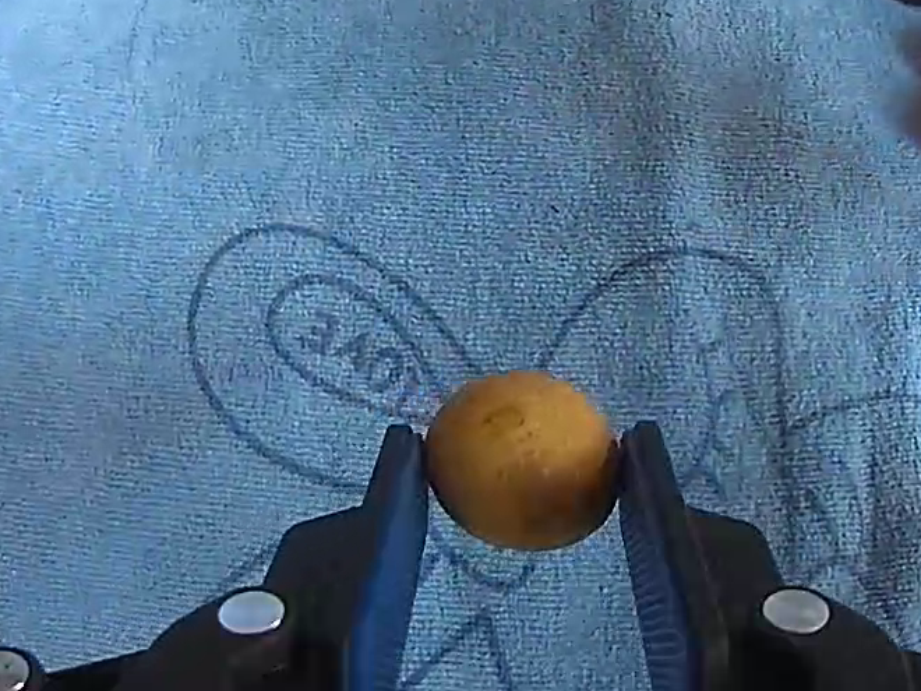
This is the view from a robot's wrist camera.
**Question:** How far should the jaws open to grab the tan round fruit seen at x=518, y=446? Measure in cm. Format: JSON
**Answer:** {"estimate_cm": 2.6}

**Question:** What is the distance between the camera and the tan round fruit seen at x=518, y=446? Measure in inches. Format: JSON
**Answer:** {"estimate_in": 4.4}

